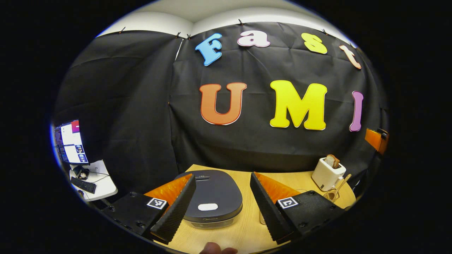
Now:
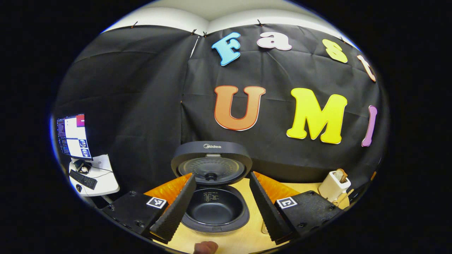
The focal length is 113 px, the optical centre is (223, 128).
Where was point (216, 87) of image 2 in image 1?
[201, 86]
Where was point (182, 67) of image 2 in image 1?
[168, 69]
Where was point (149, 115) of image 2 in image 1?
[140, 117]
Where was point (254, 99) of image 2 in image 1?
[237, 94]
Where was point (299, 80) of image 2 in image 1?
[277, 73]
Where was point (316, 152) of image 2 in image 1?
[301, 140]
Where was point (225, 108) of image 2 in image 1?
[210, 105]
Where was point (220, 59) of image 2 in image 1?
[203, 60]
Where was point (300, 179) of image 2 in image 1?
[291, 168]
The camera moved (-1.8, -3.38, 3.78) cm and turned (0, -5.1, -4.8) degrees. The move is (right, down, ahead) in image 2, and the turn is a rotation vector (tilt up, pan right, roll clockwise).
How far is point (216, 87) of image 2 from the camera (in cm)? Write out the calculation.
Same point in image 1: (201, 86)
Lens distortion: too large to triangulate
Depth ~ 69.3 cm
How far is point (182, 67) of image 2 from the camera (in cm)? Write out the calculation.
Same point in image 1: (168, 69)
Lens distortion: too large to triangulate
Depth ~ 75.7 cm
